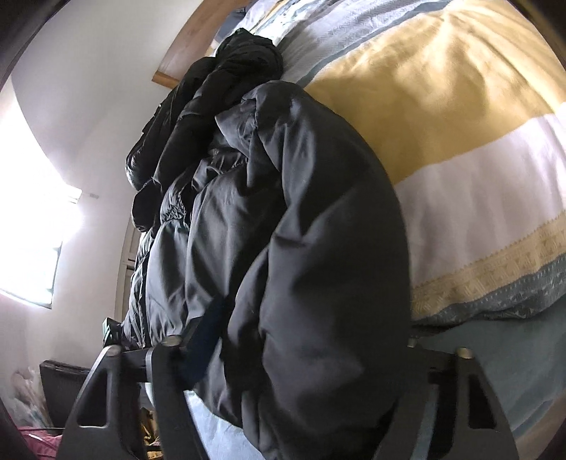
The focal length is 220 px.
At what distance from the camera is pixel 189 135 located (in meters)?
0.239

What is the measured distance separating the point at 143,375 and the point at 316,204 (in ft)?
0.329

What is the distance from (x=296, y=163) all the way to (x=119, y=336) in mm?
540

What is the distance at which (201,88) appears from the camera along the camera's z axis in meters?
0.222

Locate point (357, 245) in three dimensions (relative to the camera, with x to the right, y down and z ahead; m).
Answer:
(0.021, 0.001, 0.066)

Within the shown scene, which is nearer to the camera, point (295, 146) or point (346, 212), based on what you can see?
point (346, 212)

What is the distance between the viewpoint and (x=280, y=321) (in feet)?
0.215

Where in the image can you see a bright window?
[32,212]

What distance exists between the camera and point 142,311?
0.268m

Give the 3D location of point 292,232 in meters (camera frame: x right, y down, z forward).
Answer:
(0.001, -0.003, 0.081)

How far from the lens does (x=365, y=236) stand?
6.7 centimetres

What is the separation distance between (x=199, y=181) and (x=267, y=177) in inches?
4.68

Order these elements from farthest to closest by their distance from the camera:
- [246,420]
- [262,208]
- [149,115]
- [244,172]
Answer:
1. [149,115]
2. [244,172]
3. [262,208]
4. [246,420]

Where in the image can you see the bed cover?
[478, 159]

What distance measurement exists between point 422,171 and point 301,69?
221 millimetres

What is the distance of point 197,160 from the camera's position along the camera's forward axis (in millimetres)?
248

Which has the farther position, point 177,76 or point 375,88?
point 177,76

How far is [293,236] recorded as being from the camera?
80 mm

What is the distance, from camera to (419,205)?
0.094 meters
